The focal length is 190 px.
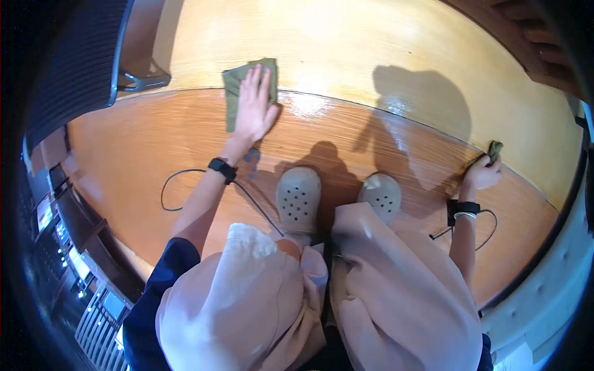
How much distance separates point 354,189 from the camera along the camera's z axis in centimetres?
44.5

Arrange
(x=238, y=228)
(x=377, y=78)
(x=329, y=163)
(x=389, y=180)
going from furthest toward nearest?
(x=329, y=163)
(x=389, y=180)
(x=377, y=78)
(x=238, y=228)

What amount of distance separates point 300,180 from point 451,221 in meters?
0.397

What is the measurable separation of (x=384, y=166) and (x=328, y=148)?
0.432 ft

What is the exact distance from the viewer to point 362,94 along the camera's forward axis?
33.4 cm

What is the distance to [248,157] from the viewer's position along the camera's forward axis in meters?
0.442

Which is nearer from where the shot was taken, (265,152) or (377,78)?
(377,78)

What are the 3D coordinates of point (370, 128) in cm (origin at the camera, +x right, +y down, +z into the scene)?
(12.4, -13.2, 36.7)

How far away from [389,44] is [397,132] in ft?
0.630

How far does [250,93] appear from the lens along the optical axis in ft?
1.094

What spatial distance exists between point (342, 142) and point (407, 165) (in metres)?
0.159

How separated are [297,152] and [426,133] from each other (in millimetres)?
297

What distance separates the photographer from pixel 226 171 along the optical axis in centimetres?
32.9

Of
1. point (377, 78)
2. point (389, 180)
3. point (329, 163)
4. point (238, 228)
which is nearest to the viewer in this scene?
point (238, 228)

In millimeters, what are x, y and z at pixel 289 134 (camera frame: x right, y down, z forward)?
(-44, -123, 398)

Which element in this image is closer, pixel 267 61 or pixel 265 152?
pixel 267 61

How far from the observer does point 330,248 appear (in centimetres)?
45.1

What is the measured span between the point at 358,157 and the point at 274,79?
243mm

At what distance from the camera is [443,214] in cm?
44.0

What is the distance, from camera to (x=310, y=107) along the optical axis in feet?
1.192

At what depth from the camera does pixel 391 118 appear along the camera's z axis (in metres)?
0.350

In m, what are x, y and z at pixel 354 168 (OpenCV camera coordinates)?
(0.098, -0.051, 0.418)

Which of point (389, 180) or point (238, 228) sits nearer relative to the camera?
point (238, 228)
